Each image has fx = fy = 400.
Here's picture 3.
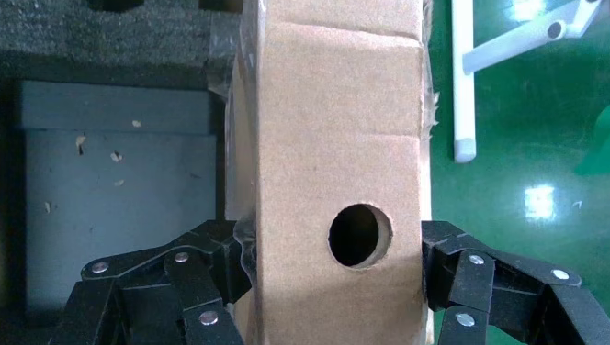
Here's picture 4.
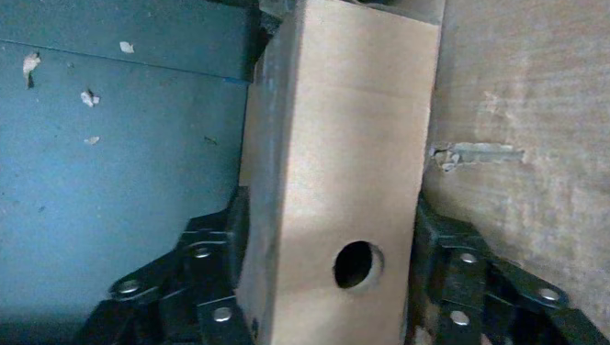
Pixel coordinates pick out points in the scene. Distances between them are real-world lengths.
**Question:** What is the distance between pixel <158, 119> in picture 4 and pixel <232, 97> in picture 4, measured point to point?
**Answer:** 4.7 centimeters

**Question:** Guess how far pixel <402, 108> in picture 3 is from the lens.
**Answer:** 12.4 centimeters

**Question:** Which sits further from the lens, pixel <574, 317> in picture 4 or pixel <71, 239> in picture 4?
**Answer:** pixel <71, 239> in picture 4

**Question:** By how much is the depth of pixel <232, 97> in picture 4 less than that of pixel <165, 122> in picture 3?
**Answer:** 11.5 centimeters

